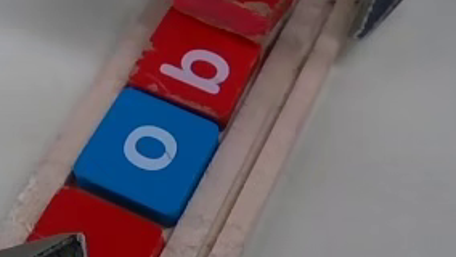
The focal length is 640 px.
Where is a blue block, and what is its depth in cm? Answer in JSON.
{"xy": [145, 156], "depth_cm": 16.7}
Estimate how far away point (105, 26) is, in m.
0.19
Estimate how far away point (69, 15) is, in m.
0.19
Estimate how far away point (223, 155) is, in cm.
17.4
